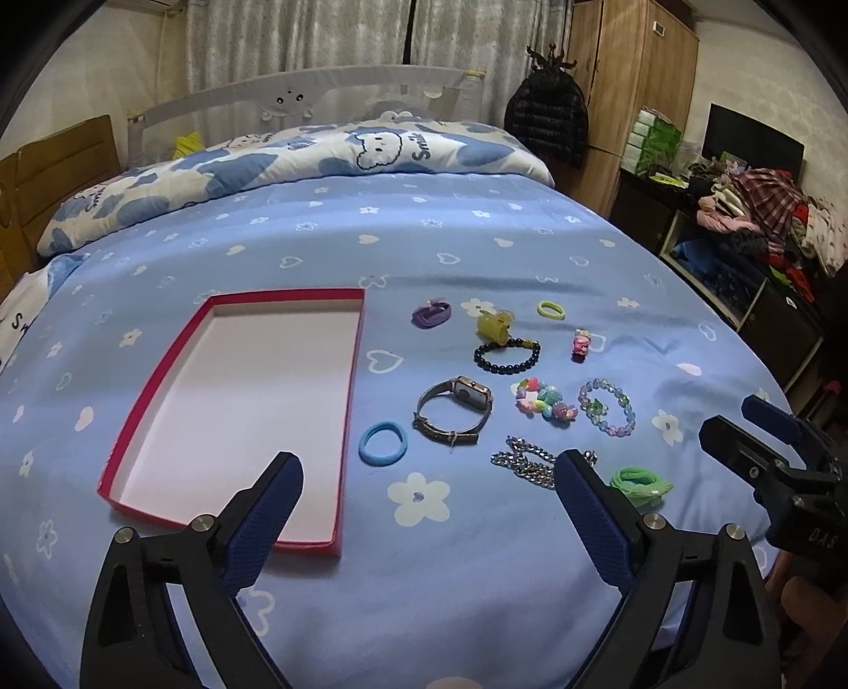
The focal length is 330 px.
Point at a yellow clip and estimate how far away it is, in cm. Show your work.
Location: (493, 323)
Edges: (476, 322), (509, 329)
Apparent size = √((509 − 476)² + (329 − 322)²) = 34 px
Physical size ≈ 3.7 cm
Depth = focal length × physical size / apparent size = 330 × 3.7 / 34 = 35.9 cm
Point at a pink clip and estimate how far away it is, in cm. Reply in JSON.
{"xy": [581, 344], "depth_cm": 34.2}
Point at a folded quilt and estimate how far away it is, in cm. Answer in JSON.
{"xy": [298, 164], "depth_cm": 81.4}
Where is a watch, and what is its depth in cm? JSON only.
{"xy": [453, 411], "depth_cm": 27.7}
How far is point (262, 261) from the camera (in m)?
0.466
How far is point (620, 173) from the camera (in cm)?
148.6
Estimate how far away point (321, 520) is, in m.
0.195
